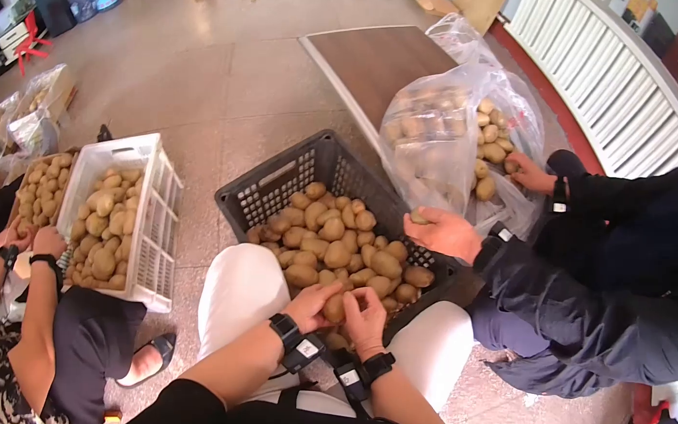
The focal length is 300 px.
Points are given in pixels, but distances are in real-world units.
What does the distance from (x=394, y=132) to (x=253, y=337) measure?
0.59m

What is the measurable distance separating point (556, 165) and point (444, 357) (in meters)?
0.63

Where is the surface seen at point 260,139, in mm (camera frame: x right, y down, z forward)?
(-294, -275, 1090)

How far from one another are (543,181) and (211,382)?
2.733 ft

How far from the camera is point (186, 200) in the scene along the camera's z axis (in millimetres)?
930

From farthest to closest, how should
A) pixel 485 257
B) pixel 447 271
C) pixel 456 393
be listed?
pixel 456 393 > pixel 447 271 > pixel 485 257

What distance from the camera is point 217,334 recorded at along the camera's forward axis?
415 mm

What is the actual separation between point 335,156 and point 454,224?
16.96 inches

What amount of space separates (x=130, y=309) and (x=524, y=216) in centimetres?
96.8

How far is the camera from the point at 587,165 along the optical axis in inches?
51.75

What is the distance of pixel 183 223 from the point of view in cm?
89.8

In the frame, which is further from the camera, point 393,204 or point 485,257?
point 393,204

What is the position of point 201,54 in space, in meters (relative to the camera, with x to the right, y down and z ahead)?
(-0.729, -0.864, 1.338)

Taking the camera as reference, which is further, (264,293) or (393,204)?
(393,204)

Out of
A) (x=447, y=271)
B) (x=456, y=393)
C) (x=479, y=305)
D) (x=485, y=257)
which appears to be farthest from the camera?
(x=456, y=393)

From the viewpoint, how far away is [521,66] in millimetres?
1675

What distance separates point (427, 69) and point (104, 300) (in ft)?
3.72

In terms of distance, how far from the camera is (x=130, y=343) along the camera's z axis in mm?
474

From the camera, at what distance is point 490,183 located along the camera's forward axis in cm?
72.5

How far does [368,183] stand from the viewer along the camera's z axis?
2.425ft

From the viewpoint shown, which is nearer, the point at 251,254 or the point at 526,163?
the point at 251,254

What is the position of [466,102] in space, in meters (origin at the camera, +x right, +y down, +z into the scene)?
(0.329, -0.278, 0.679)

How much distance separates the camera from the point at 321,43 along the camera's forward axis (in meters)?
0.98
